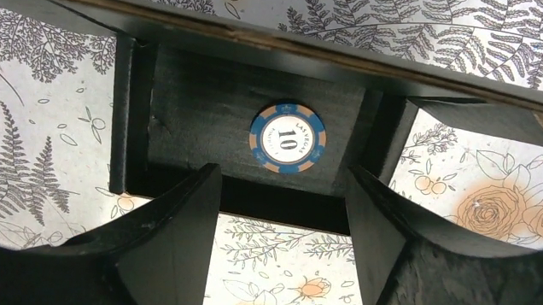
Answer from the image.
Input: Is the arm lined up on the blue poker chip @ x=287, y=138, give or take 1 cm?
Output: No.
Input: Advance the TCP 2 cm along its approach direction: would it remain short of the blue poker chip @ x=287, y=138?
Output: Yes.
